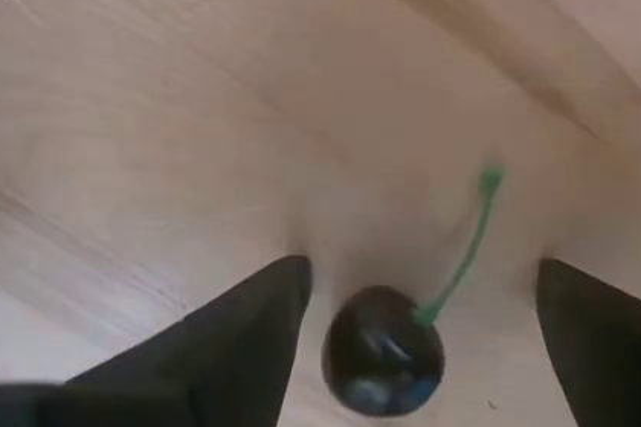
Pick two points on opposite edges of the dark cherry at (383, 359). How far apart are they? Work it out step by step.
True size ≈ 2.6 cm
Opposite edges: (337, 312), (425, 401)
Size in the image = √((425 - 337)² + (401 - 312)²) = 125 px
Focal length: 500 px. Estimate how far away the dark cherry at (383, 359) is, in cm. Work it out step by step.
Depth = focal length × true size / size in the image = 500 × 2.6 / 125 = 10.4 cm
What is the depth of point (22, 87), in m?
0.090
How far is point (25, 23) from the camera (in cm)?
8.5
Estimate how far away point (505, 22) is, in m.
0.084
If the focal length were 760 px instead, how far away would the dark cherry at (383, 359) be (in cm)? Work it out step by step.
Depth = focal length × true size / size in the image = 760 × 2.6 / 125 = 15.8 cm
